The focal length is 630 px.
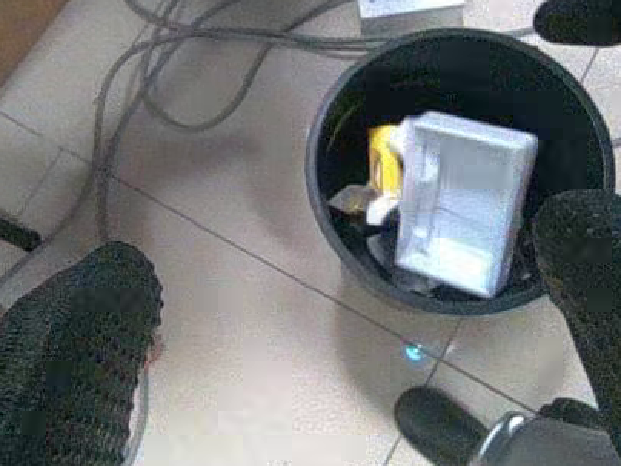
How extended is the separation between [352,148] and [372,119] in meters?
0.034

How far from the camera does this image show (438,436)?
648 millimetres

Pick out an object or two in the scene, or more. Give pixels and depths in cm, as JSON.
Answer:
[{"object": "white box", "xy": [461, 206], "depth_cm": 55.5}, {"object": "bin", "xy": [342, 114], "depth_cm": 55.5}]

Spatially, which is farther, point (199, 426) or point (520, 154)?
point (199, 426)

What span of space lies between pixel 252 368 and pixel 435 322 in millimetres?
212

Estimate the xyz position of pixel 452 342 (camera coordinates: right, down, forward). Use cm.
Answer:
(15.7, 12.1, 70.3)

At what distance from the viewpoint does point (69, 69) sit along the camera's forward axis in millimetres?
812

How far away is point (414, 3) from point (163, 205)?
0.393 metres

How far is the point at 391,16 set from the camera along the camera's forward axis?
0.761 metres

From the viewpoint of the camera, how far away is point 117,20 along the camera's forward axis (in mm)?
823

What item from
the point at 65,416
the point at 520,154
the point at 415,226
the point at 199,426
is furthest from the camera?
the point at 199,426

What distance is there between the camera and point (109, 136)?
2.586 ft

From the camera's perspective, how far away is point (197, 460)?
692mm

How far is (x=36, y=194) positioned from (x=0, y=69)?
17.0 centimetres

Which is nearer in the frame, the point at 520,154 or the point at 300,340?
the point at 520,154

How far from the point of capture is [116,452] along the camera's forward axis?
3.39 inches

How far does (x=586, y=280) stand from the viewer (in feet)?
0.281

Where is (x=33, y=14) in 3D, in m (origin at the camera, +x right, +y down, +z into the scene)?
(-0.356, -0.280, 0.784)
